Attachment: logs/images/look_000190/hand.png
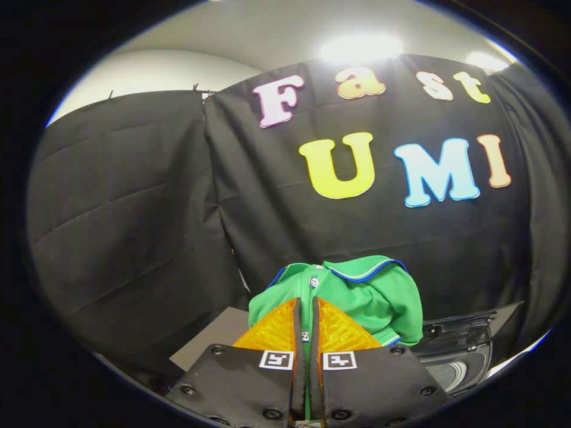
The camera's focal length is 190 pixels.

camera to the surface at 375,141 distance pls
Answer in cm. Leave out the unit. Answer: 74.6
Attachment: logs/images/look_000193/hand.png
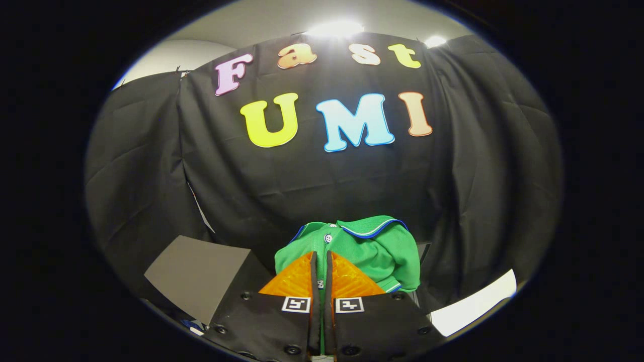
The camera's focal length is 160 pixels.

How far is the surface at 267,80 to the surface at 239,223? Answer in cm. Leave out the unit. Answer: 102.5
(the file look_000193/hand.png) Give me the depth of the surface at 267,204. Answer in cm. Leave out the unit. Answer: 93.5
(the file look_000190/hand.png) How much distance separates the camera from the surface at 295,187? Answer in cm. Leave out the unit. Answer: 89.4
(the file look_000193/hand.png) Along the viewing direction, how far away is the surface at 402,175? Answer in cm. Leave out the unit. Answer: 86.3
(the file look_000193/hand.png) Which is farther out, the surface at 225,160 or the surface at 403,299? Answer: surface at 225,160
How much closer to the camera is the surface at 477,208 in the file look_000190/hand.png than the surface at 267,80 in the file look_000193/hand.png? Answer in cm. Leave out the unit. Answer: 13.4
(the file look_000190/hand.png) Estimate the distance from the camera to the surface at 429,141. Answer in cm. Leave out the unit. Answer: 62.6
